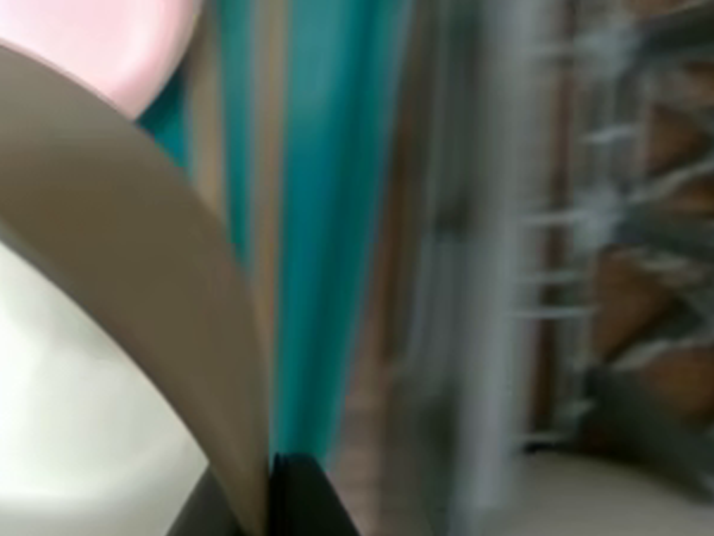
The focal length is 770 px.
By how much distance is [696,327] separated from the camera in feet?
0.899

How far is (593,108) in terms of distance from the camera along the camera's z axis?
256 mm

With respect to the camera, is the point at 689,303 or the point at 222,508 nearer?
the point at 222,508

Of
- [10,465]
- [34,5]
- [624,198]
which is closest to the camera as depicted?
[10,465]

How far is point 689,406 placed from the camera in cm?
27.8

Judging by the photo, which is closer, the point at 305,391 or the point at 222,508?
the point at 222,508

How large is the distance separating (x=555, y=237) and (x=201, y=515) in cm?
20.9

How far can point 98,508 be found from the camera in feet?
0.429

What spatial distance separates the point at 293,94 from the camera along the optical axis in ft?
0.823

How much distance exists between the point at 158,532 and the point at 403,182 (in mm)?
154

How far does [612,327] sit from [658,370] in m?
0.021

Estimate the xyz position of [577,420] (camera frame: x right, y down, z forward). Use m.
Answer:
(0.073, 0.051, 0.275)

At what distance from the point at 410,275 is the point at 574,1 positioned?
10.2cm

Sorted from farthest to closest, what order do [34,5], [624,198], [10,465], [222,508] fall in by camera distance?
[624,198] → [34,5] → [10,465] → [222,508]

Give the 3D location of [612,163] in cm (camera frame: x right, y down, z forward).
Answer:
(8.2, -3.5, 26.0)

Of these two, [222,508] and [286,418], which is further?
[286,418]

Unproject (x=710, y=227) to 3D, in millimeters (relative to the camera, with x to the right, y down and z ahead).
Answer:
(115, -14, 268)

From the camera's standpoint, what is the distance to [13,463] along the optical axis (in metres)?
0.131

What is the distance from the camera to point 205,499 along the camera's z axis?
0.078 meters

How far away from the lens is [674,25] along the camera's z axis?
255mm

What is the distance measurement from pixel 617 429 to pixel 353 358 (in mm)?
92

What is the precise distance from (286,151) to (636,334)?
0.433ft

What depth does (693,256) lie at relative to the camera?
0.270m
